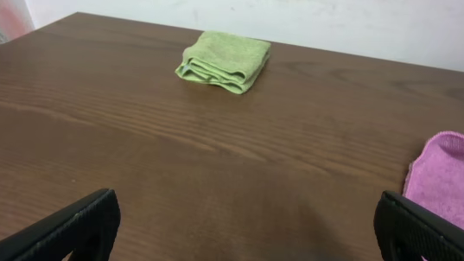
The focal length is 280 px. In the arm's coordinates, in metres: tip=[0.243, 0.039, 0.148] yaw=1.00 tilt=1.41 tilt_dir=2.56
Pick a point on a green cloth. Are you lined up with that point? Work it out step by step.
Green cloth: at (226, 57)
Spot straight below the gripper: below the picture
Gap right in the picture ≈ -0.022 m
Gap up in the picture ≈ 0.372 m
Picture right, in the arm's axes = (cos(yaw), sin(yaw)) = (cos(1.00), sin(1.00)) = (0.540, 0.841)
Picture up, in the arm's axes = (-sin(yaw), cos(yaw)) = (-0.841, 0.540)
Move = gap right · picture right + gap up · picture up = -0.022 · (0.540, 0.841) + 0.372 · (-0.841, 0.540) = (-0.325, 0.182) m
Target = tip + move = (0.243, 0.039) + (-0.325, 0.182) = (-0.082, 0.221) m
Distance to move = √((-0.325)² + 0.182²) = 0.372 m
Lined up (within 0.02 m)? 0.372 ≥ 0.02, so no
